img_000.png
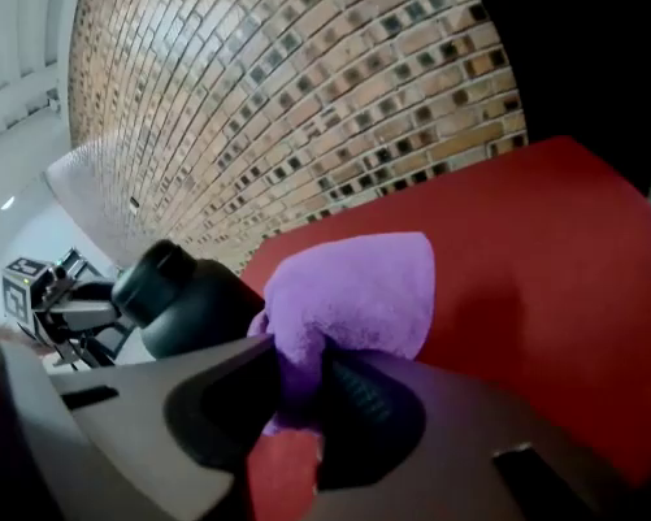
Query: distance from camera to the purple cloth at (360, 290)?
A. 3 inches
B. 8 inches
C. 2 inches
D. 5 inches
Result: A
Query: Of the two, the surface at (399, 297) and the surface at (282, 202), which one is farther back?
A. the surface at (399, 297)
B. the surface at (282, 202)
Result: B
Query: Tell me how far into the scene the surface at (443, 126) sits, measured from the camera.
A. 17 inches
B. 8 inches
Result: A
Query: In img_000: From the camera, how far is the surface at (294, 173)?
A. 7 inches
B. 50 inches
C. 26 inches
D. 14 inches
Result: C
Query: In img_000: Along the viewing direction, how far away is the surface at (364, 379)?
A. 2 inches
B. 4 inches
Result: A
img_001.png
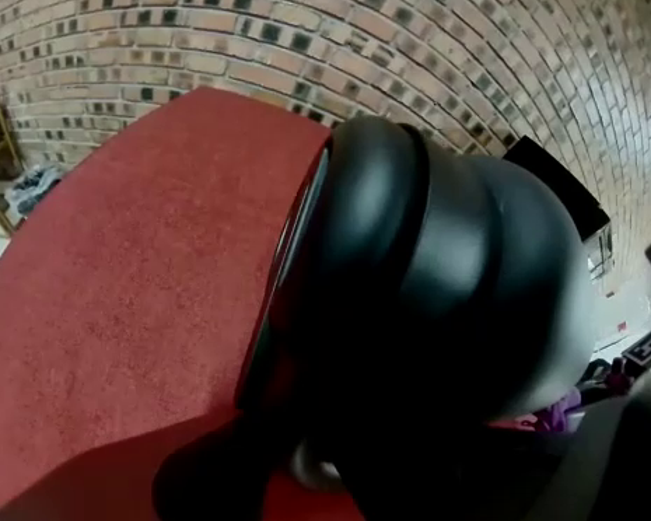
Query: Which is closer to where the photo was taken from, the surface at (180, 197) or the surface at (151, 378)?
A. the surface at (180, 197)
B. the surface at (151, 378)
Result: B
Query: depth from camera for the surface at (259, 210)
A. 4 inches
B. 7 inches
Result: B
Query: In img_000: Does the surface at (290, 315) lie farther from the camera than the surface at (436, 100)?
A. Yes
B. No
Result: B
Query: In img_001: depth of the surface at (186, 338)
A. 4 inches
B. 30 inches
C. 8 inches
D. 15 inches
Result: A
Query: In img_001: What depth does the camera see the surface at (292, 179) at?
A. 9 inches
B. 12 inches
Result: A
